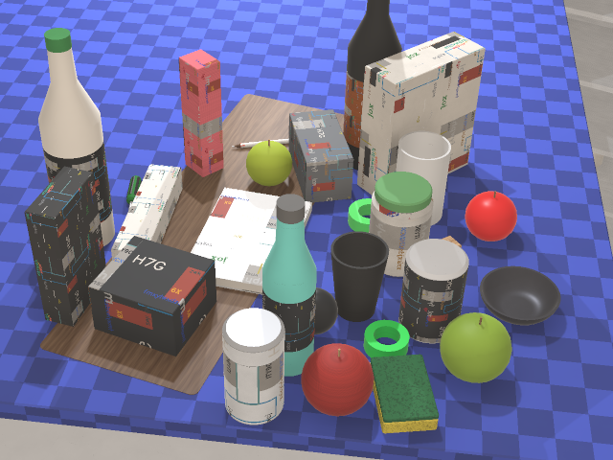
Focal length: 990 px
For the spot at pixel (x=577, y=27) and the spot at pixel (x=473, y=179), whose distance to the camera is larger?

spot at pixel (x=577, y=27)

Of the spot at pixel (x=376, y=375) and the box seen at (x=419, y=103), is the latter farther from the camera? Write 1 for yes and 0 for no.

1

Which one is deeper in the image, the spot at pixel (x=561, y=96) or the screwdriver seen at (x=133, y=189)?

spot at pixel (x=561, y=96)

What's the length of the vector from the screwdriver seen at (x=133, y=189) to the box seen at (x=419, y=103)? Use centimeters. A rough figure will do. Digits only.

42

